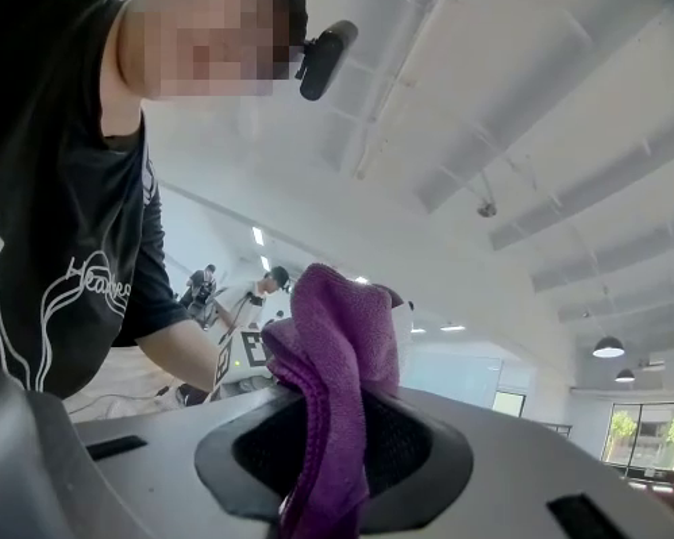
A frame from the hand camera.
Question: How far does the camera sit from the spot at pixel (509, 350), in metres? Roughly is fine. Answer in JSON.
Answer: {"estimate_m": 3.1}

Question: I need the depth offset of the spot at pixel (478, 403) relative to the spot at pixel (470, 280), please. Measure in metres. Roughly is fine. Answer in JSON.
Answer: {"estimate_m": 0.9}

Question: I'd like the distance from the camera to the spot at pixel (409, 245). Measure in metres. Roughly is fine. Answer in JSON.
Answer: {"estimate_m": 3.0}

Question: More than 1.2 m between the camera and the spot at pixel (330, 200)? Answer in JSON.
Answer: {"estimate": true}

